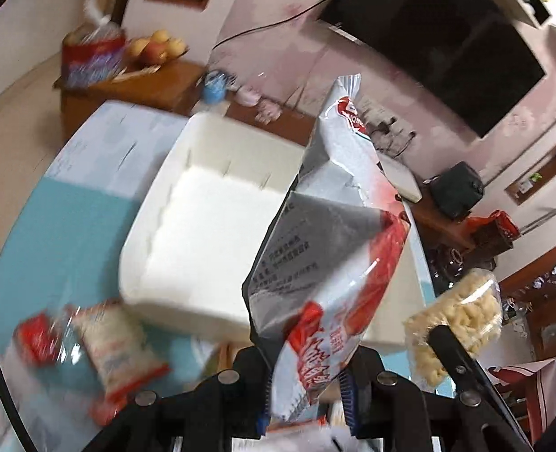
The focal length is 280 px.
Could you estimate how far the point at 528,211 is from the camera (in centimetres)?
137.2

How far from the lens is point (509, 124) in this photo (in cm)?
113.9

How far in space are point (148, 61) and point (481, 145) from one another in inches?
71.18

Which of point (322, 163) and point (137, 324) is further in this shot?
point (137, 324)

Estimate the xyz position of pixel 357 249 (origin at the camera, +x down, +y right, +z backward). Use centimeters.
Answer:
(0.5, 1.9, -6.4)

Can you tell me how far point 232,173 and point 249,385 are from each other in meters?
0.370

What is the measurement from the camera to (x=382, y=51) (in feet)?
3.290

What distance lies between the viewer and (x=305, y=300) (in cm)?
6.6

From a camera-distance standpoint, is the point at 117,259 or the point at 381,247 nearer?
the point at 381,247

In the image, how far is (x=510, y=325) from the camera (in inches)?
71.15

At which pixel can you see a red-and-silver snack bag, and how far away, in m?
(327, 267), 0.067 m

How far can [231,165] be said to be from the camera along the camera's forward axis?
0.410 meters

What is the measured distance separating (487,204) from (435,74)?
41.83 inches

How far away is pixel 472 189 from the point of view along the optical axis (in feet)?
4.125

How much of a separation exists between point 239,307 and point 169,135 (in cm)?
31.3

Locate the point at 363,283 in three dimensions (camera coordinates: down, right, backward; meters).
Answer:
(0.014, 0.021, -0.063)

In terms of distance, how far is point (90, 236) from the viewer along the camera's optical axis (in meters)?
0.282

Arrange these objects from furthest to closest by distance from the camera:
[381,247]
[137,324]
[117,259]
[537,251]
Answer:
[537,251] > [117,259] > [137,324] > [381,247]
